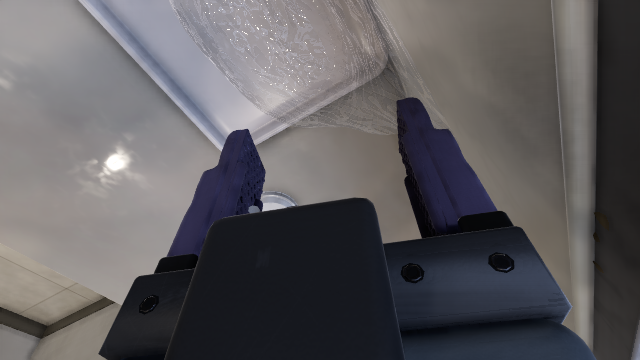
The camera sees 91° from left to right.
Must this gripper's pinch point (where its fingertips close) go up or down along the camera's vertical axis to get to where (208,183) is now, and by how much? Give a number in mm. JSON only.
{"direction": "down", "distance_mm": 22}

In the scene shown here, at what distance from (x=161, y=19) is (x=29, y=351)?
2.63m

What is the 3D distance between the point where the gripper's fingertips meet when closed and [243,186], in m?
0.05

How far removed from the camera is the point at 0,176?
0.44 metres

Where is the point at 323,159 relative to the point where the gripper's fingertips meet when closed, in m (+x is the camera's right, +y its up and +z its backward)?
(0.002, 0.010, -0.320)

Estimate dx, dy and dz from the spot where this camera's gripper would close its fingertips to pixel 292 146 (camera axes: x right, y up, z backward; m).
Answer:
(-0.042, 0.028, -0.300)

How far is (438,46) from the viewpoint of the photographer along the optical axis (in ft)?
0.62

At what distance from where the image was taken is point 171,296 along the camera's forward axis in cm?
7.5

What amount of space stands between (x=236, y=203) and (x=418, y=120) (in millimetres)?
78

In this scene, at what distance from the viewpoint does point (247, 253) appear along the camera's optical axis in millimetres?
52

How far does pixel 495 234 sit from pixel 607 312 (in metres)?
0.14

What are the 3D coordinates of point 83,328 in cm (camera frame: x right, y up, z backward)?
(-140.5, -88.2, -188.8)

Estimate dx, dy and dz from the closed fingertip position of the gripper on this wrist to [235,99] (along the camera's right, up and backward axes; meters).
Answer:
(-0.110, 0.082, -0.245)

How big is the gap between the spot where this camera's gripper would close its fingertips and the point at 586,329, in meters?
0.19

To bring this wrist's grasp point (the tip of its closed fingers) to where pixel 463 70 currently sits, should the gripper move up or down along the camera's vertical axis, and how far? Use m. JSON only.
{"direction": "up", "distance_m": 0.037}

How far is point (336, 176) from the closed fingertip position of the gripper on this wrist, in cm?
34.3

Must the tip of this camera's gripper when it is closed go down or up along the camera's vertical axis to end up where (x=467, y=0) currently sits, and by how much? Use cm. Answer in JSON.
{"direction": "up", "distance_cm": 5.0}

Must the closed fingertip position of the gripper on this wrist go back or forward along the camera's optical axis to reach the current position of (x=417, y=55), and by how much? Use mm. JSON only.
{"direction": "forward", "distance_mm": 95}

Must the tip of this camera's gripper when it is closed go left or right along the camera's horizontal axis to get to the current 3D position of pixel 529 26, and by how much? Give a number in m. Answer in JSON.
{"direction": "right", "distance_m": 0.060}

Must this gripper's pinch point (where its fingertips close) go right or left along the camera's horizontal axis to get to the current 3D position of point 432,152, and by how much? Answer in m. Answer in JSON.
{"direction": "right", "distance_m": 0.036}
